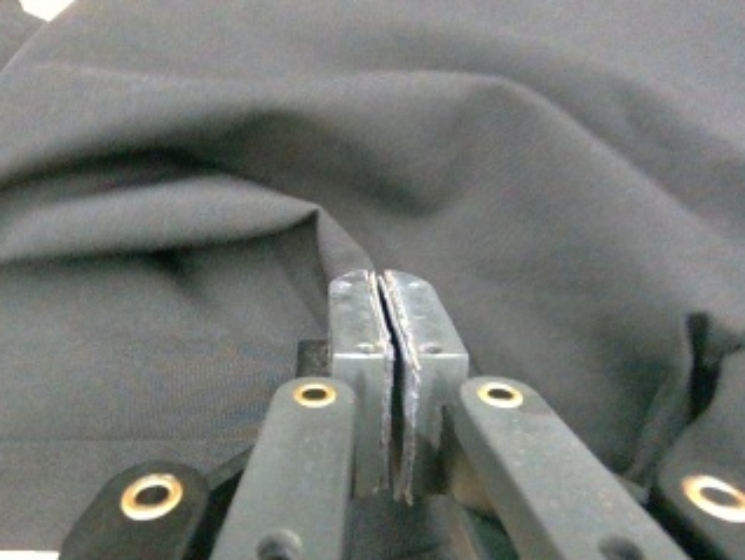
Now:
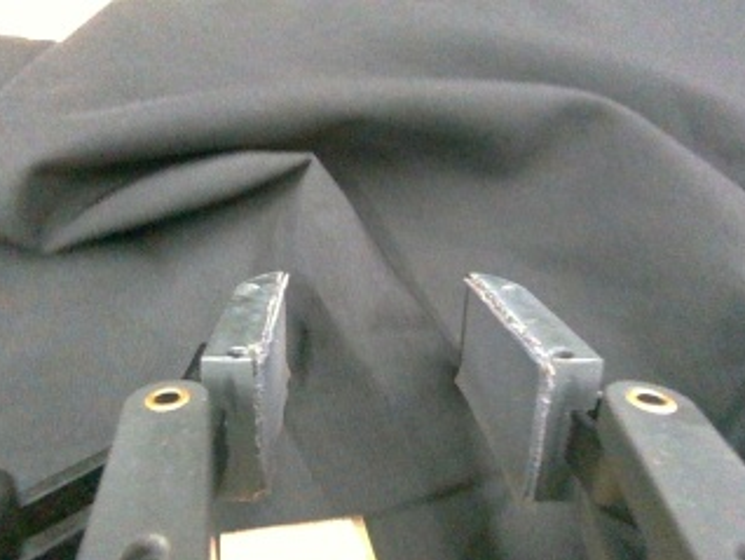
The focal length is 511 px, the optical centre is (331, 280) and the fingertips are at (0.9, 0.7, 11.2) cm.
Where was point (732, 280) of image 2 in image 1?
[645, 278]
